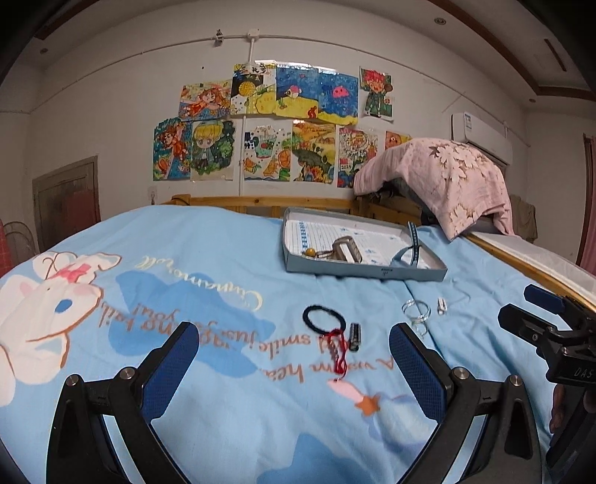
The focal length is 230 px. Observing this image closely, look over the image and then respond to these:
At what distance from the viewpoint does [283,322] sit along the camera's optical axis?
287 mm

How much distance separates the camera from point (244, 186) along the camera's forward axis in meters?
1.228

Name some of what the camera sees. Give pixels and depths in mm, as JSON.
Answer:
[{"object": "bed", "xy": [223, 260], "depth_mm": 367}]

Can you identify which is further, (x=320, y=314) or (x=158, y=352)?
(x=320, y=314)

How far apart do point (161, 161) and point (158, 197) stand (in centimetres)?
21.6

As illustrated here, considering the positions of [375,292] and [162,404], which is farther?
[375,292]

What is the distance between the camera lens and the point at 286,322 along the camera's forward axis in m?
0.287

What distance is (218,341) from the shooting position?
0.676ft

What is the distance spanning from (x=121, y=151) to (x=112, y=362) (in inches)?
58.04

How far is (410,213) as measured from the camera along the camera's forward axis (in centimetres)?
90.6

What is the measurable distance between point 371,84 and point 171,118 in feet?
4.085

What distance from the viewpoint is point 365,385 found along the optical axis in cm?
18.6

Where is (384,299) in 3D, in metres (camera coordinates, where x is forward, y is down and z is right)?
(0.338, 0.062, 0.141)

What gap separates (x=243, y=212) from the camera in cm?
123.6

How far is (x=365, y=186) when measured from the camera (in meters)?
1.125

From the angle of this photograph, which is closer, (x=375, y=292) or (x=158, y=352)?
(x=158, y=352)

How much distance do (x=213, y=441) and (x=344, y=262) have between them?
327 mm

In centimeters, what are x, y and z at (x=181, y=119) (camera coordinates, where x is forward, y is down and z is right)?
(101.8, -80.3, -64.6)
